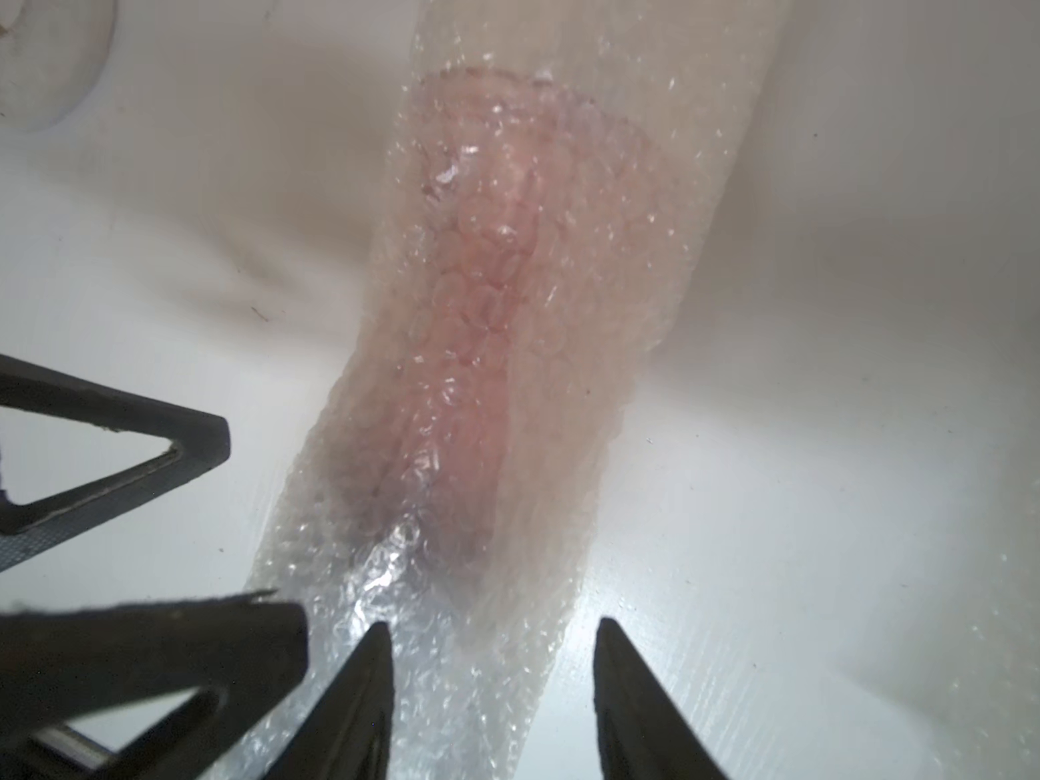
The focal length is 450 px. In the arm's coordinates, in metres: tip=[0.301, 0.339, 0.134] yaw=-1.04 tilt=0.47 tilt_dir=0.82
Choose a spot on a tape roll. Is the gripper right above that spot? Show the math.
Tape roll: at (15, 76)
Spot straight below the gripper: (521, 503)
Gap right in the image ~ -0.280 m
Gap up in the image ~ 0.208 m
Image right, in the arm's axes = (cos(yaw), sin(yaw)) = (cos(-1.04), sin(-1.04)) = (0.506, -0.862)
Image up, in the arm's axes = (-sin(yaw), cos(yaw)) = (0.862, 0.506)
Move = gap right * image right + gap up * image up = -0.280 * (0.506, -0.862) + 0.208 * (0.862, 0.506) = (0.038, 0.347) m
Target = tip + move = (0.301, 0.339) + (0.038, 0.347) = (0.339, 0.686) m
Distance to move = sqrt(0.038**2 + 0.347**2) = 0.349 m
Lined up (within 0.02 m)? 0.349 >= 0.02, so no
